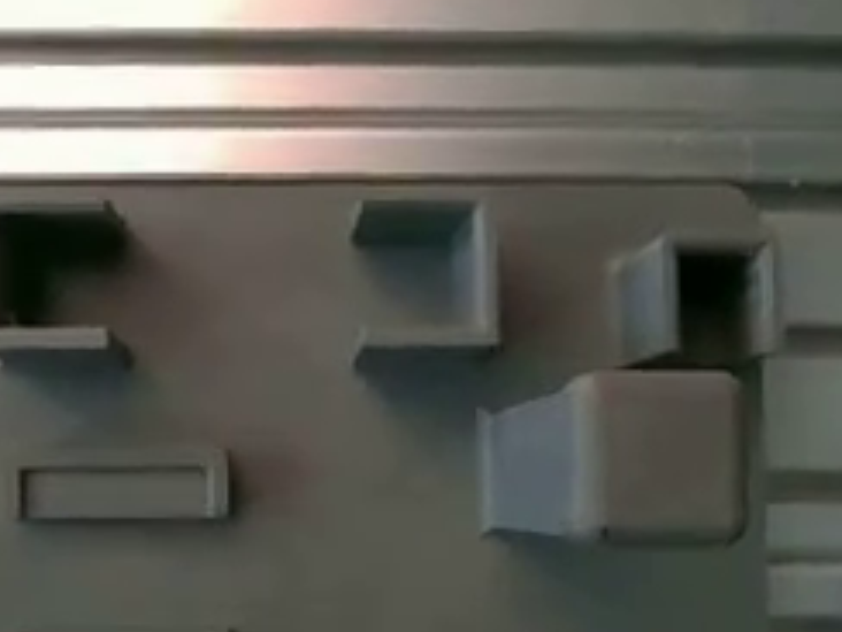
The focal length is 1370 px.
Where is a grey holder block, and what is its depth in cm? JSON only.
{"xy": [636, 454], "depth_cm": 22.5}
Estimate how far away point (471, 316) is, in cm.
33.5
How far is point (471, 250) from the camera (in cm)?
33.3
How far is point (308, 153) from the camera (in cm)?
37.2
